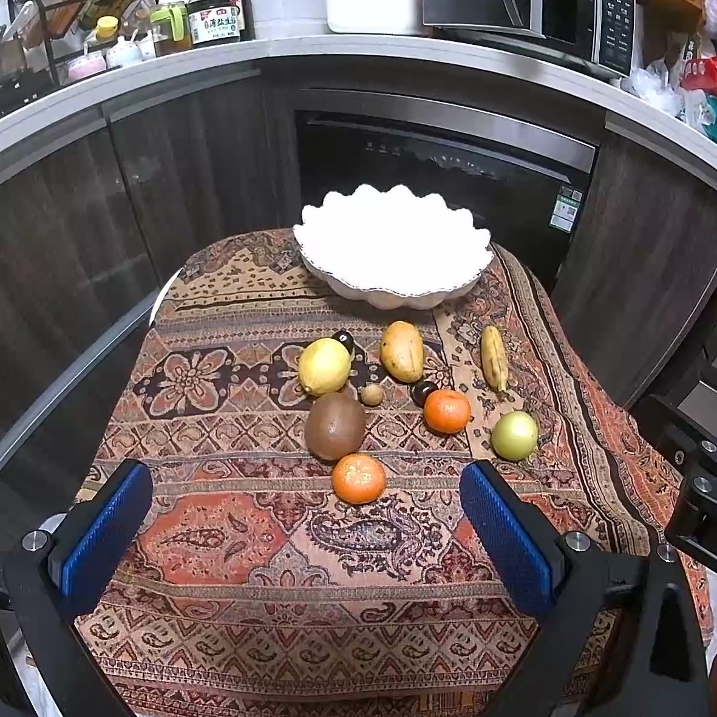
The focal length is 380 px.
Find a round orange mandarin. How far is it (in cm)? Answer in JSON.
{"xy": [357, 478], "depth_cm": 30.2}
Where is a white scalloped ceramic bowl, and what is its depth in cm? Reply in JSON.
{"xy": [392, 246], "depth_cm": 57.5}
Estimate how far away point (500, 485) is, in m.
0.091
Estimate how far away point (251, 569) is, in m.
0.281
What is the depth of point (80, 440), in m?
0.581
